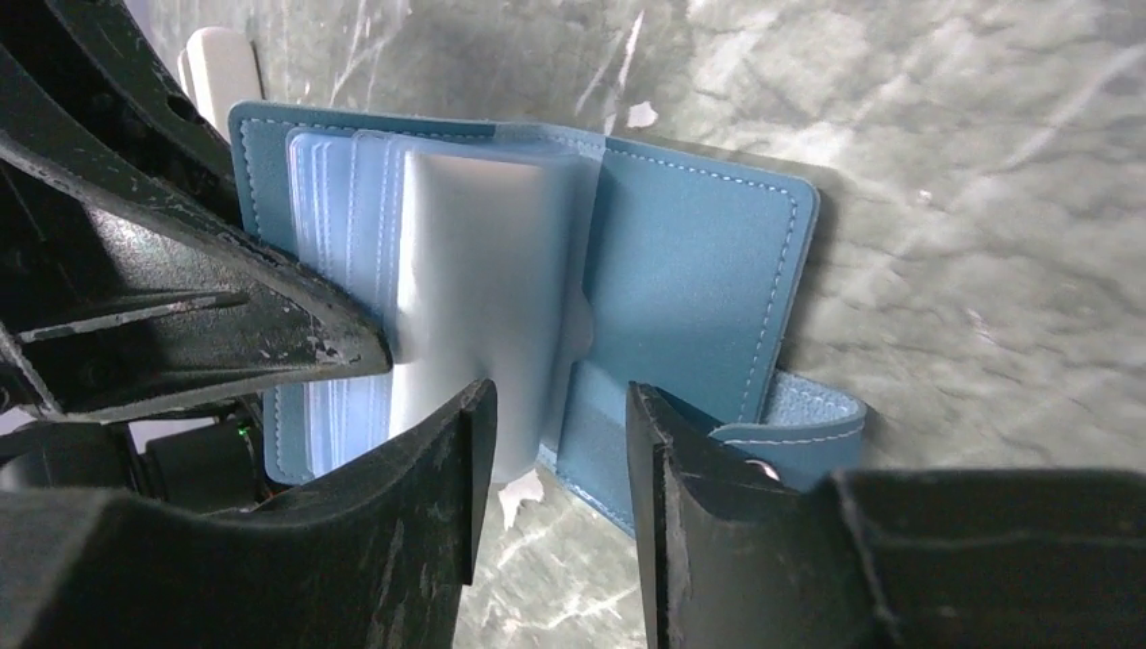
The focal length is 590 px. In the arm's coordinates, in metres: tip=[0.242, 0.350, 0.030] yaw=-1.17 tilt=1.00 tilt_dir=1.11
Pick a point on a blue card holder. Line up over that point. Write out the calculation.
Blue card holder: at (685, 226)
Going straight down, the gripper lands at: (601, 384)
Error right in the image ~ 0.026 m
Error up in the image ~ 0.042 m
Image right, in the arm's axes = (cos(yaw), sin(yaw)) = (cos(-1.17), sin(-1.17)) = (0.390, -0.921)
Image up, in the arm's axes = (-sin(yaw), cos(yaw)) = (0.921, 0.390)
Move = error right * image right + error up * image up = 0.026 * (0.390, -0.921) + 0.042 * (0.921, 0.390) = (0.049, -0.008) m
Goal = tip + move = (0.242, 0.350) + (0.049, -0.008) = (0.291, 0.342) m
Length of the move = sqrt(0.049**2 + (-0.008)**2) = 0.050 m
Lined up before moving (within 0.02 m)? 0.050 >= 0.02, so no
